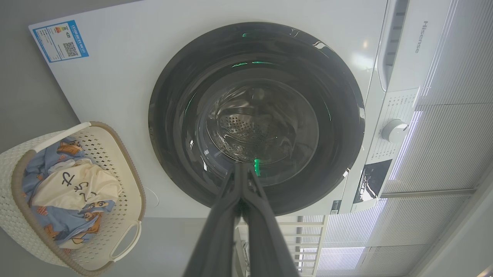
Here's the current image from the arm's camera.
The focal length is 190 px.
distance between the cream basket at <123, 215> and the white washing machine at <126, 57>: 40.3 centimetres
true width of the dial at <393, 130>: 5.2 centimetres
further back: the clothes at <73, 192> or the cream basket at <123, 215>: The cream basket
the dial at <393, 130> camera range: 42.6 centimetres
